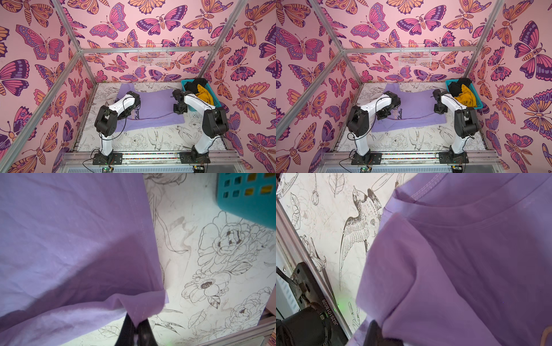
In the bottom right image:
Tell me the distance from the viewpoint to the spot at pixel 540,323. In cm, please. 18.0 cm
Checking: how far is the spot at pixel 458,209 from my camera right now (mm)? 182 mm
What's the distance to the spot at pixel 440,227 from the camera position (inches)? 7.6 in
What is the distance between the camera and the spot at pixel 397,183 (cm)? 20.4 cm
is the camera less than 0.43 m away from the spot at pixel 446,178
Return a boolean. true
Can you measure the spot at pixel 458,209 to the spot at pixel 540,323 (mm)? 107 mm
